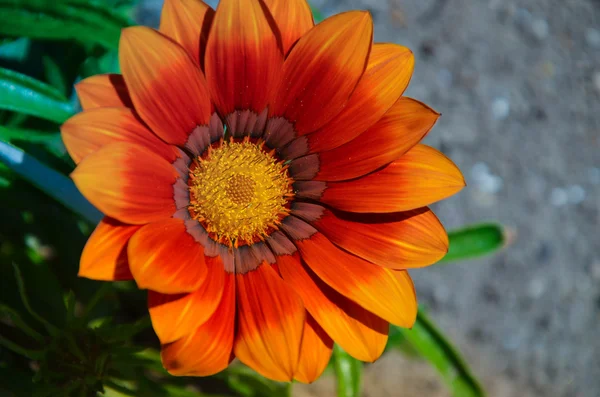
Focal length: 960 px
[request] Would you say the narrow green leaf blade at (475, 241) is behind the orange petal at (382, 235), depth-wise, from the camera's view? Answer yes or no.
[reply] Yes
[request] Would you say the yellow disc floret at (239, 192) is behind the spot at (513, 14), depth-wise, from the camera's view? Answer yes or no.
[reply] No
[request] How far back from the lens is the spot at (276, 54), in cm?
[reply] 16.4 centimeters
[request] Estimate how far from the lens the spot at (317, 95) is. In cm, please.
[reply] 16.9 centimeters
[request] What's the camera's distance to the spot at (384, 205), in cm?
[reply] 16.6 centimeters
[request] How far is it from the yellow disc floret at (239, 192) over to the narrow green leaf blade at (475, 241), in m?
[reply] 0.069 meters
